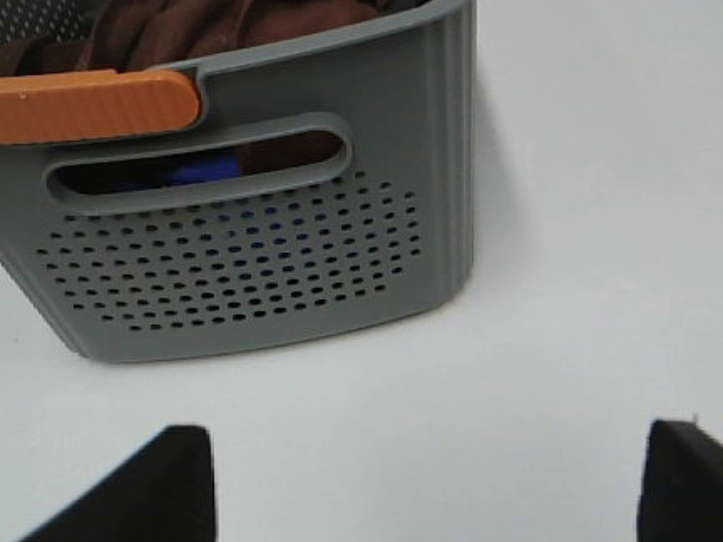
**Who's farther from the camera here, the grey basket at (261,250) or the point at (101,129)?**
the grey basket at (261,250)

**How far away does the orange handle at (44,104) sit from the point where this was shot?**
29.9 cm

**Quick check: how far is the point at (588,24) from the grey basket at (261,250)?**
35.9 cm

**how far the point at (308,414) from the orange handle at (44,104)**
19.9 cm

